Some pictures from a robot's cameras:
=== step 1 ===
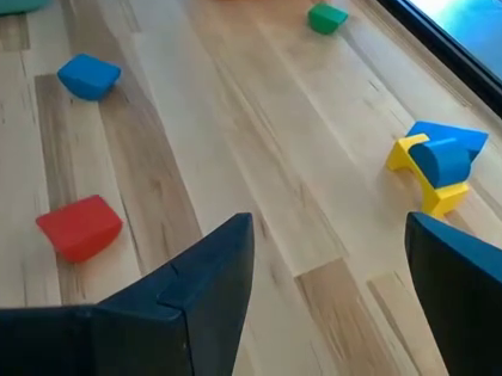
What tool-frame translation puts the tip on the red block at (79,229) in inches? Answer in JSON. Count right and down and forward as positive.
{"right_in": -5.5, "down_in": 2.5, "forward_in": 4.1}

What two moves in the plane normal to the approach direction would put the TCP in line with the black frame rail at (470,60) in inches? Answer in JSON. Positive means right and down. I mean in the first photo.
{"right_in": 7.0, "down_in": -0.4}

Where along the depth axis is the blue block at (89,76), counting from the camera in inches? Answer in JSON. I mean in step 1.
{"value_in": 12.3}

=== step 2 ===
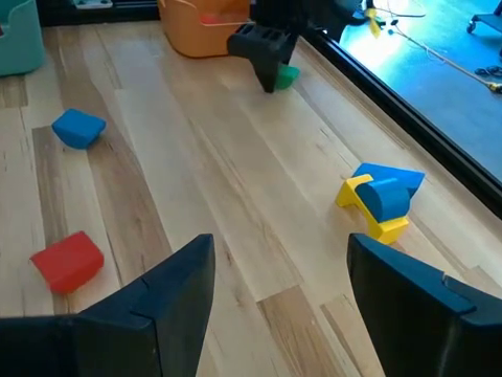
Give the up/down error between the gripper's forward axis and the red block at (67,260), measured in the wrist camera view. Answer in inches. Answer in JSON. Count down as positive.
{"down_in": 2.8}

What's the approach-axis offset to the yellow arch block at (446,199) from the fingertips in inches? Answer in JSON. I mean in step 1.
{"value_in": 6.3}

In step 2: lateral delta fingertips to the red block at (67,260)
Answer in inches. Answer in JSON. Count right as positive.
{"right_in": -5.5}

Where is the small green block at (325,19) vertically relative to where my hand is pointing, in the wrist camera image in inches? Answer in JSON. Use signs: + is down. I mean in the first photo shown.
{"down_in": -2.0}

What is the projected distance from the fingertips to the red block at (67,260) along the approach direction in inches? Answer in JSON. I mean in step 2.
{"value_in": 4.1}

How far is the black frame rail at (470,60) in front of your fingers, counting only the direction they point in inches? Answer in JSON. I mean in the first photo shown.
{"value_in": 13.6}

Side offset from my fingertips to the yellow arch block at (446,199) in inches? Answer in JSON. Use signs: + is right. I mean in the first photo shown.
{"right_in": 3.8}

